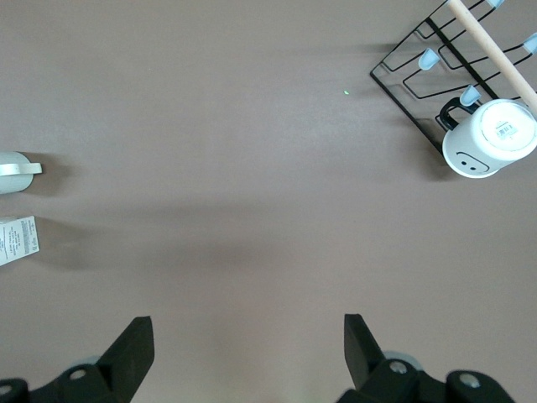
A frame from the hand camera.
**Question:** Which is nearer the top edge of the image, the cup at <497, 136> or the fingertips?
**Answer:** the cup at <497, 136>

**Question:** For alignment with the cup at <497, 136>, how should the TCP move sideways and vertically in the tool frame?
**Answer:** 31 cm right, then 12 cm up

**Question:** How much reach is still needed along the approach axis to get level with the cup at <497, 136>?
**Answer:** 27 cm

